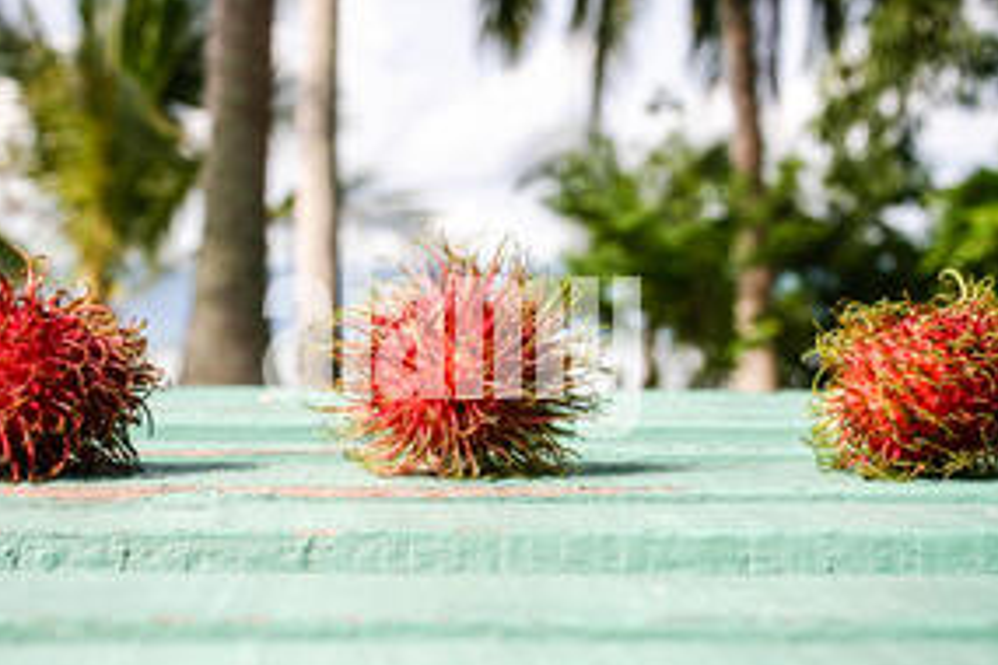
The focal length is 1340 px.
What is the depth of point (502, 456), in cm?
30.8
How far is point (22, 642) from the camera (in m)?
0.265
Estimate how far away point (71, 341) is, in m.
0.304
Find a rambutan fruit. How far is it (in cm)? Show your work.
Location: (467, 369)
Edge pixels: (341, 390), (593, 351)
Apparent size = sqrt((593 - 341)^2 + (390 - 351)^2) = 255 px
Physical size: about 5.8 cm
Depth = focal length * physical size / apparent size = 1340 * 5.8 / 255 = 30.5 cm
